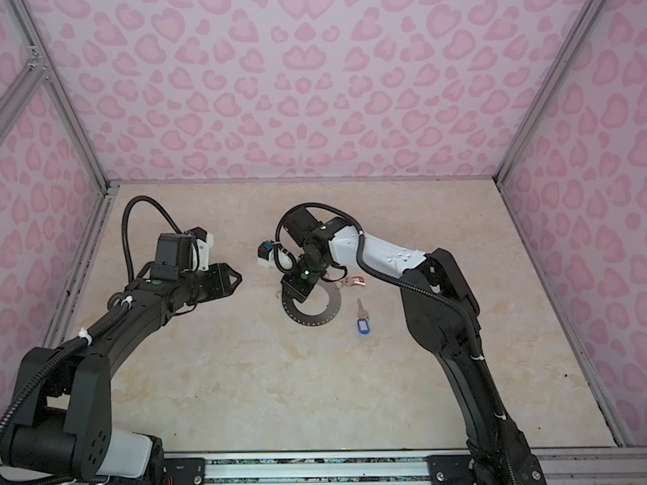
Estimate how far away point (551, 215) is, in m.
1.057
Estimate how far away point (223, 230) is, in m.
1.117
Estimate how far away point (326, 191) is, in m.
1.203
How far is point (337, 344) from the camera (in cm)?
91.5
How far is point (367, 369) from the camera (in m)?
0.881
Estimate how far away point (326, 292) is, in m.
0.997
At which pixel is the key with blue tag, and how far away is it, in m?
(363, 327), 0.926 m
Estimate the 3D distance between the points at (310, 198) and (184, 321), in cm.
48.3
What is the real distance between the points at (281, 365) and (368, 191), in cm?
56.2
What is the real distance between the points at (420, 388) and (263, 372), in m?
0.325
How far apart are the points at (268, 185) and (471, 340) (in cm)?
73.0
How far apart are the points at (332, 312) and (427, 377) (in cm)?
23.8
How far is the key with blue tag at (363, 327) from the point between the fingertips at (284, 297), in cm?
19.1
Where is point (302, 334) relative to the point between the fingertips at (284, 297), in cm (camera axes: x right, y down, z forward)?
4.1, 7.3, -4.6
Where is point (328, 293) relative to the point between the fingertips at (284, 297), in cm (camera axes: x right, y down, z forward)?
10.5, -0.6, 1.7
